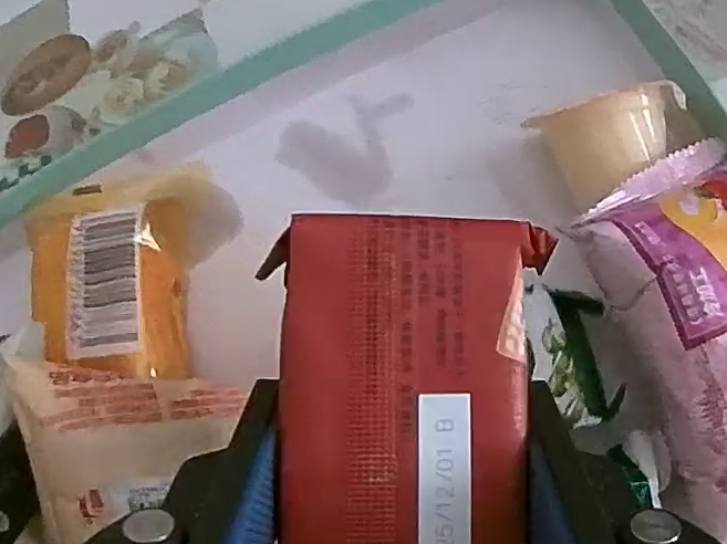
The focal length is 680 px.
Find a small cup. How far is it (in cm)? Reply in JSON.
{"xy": [614, 132], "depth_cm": 17.7}
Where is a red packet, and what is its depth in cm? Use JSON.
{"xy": [404, 391], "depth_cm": 10.5}
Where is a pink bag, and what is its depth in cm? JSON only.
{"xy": [725, 325], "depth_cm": 14.5}
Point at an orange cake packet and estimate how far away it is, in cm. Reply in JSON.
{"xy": [111, 281], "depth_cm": 18.3}
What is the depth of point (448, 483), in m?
0.100
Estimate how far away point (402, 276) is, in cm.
11.1
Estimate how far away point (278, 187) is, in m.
0.229
